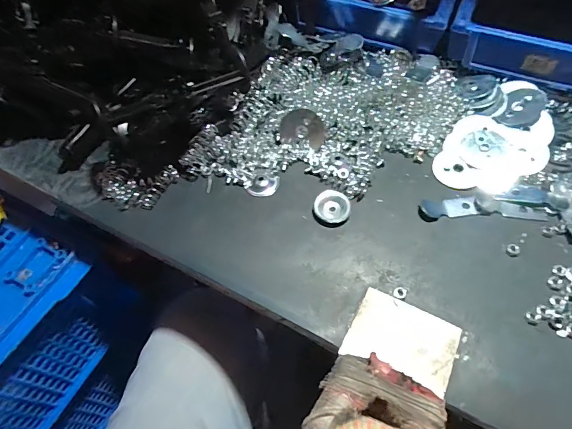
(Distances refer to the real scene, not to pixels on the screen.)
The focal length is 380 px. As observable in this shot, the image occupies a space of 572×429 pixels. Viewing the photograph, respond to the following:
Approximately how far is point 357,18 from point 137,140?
0.913ft

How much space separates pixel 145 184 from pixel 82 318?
0.725 feet

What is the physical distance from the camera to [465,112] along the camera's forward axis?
0.401m

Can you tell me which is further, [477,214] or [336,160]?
[336,160]

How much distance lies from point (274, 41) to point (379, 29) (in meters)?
0.120

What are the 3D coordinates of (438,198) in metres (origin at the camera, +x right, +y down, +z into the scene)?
(0.145, -0.015, 0.365)

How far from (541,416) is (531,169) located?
0.216 metres

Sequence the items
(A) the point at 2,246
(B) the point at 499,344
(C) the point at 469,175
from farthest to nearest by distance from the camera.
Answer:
1. (A) the point at 2,246
2. (C) the point at 469,175
3. (B) the point at 499,344

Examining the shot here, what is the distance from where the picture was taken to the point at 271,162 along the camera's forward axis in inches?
15.38

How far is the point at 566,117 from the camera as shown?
0.383m

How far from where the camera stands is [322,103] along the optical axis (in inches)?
15.51

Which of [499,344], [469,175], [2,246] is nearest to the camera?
[499,344]

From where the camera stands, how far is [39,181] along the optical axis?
0.390 metres

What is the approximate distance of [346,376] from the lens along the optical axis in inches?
9.79

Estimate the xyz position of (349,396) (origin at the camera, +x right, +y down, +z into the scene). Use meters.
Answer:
(0.039, 0.114, 0.241)

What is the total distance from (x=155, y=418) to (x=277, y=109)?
1.065 feet

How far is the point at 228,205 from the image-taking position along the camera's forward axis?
1.227ft

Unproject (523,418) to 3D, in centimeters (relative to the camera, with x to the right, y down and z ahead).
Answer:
(16.2, 13.9, 26.2)

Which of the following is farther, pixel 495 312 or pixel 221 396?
pixel 221 396

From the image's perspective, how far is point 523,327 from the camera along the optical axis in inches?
11.54

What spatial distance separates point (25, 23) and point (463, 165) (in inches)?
16.93

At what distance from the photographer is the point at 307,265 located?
33.2 cm

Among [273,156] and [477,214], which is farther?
[273,156]
